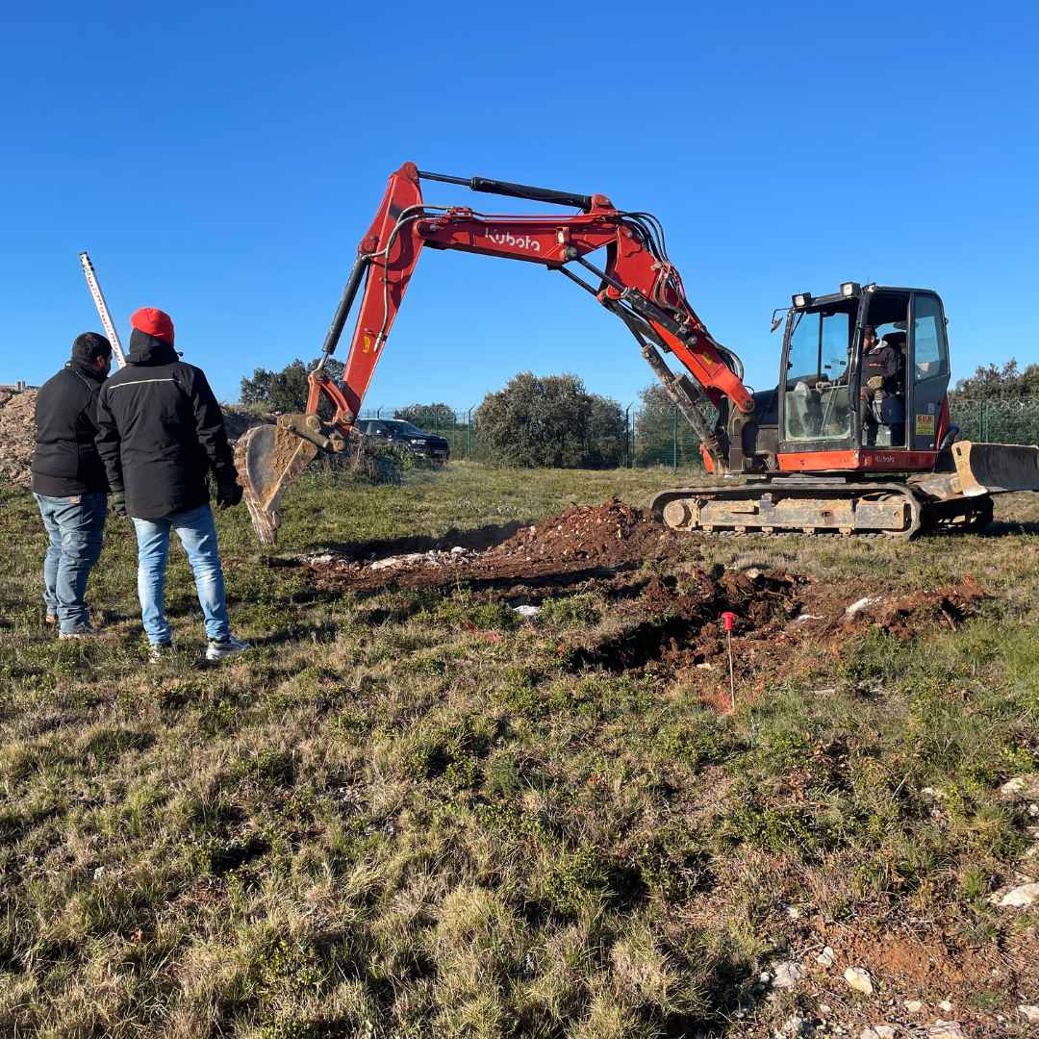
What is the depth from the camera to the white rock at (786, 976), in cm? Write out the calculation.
Edges: (769, 976), (803, 976)
Physical size parallel to the image plane ~ 10.7 cm
Size in pixels = 803 - 769 = 34 px
Focal length ~ 820 px
Depth = focal length * physical size / size in pixels = 820 * 10.7 / 34 = 258.1 cm
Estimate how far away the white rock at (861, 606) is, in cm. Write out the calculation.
Edges: (844, 615), (874, 598)
Physical size parallel to the image plane ~ 27.1 cm
Size in pixels = sqrt((874 - 844)**2 + (615 - 598)**2) = 34 px
Depth = focal length * physical size / size in pixels = 820 * 27.1 / 34 = 653.6 cm
